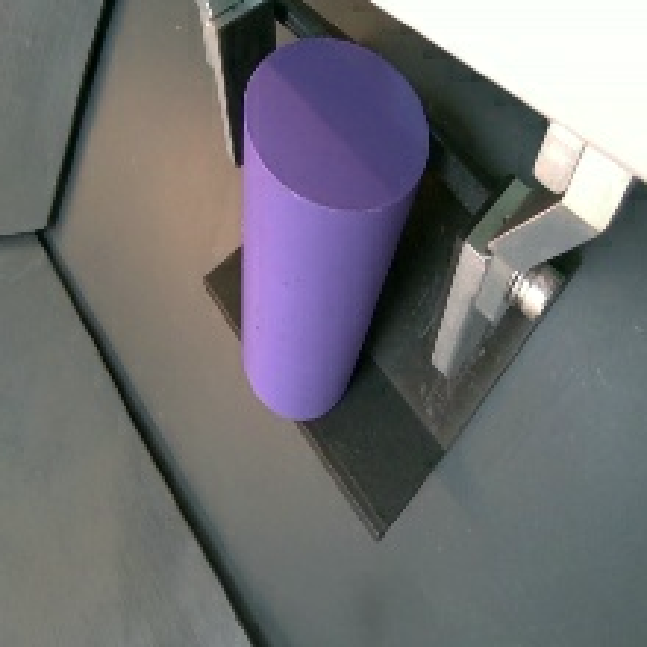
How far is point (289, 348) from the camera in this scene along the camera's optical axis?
0.15 metres

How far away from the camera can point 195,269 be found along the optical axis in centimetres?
27.4

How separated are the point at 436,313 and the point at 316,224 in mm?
94

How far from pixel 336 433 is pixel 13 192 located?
0.30 meters

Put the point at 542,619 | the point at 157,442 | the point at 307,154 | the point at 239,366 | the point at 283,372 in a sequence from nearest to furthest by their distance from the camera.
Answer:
the point at 307,154, the point at 283,372, the point at 542,619, the point at 239,366, the point at 157,442

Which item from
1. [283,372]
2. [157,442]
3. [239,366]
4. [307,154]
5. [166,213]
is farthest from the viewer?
[157,442]

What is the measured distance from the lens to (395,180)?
11.4 cm

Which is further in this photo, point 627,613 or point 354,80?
point 627,613

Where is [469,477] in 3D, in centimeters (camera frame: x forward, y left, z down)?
(19.7, -6.2, 5.0)

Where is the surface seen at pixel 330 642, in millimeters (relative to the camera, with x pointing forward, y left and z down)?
(245, -4, 128)

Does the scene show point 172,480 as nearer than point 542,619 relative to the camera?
No

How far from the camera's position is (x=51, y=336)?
0.33 m

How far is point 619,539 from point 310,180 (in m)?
0.15

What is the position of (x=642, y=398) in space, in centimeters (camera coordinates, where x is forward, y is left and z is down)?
(16.1, -11.2, 2.0)

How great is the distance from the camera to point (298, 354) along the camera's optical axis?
0.507 ft

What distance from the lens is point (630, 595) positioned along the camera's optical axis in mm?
168

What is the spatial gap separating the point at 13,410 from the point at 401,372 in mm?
270

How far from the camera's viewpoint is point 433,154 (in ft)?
0.45

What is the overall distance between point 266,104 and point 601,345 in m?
0.14

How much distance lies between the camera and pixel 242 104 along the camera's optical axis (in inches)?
5.83

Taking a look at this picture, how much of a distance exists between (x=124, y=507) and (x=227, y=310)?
0.468 ft

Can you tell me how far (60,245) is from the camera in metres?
0.35

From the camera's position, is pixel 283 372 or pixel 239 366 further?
pixel 239 366
